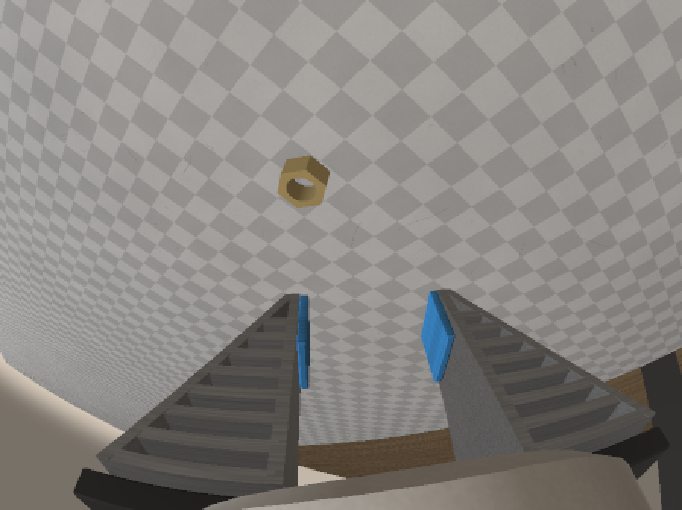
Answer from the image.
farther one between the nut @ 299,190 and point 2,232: Point 2,232.
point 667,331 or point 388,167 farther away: Point 667,331.
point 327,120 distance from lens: 4.6in.
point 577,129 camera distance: 4.2in.
